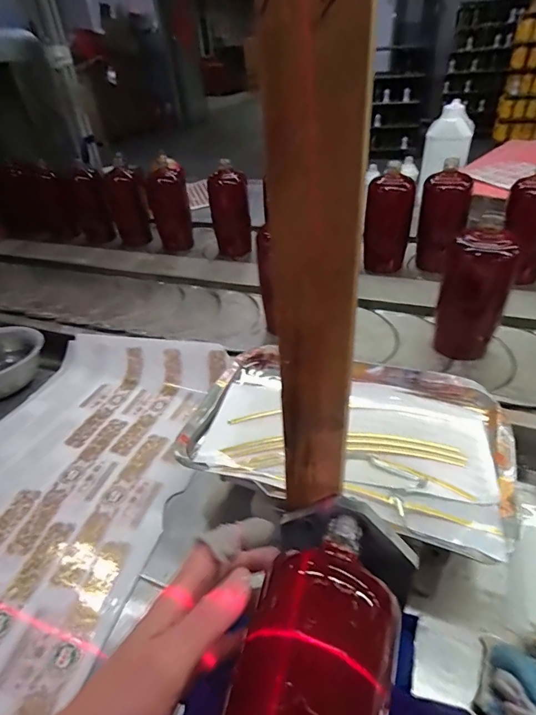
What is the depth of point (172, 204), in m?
0.920
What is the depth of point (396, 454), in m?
0.406
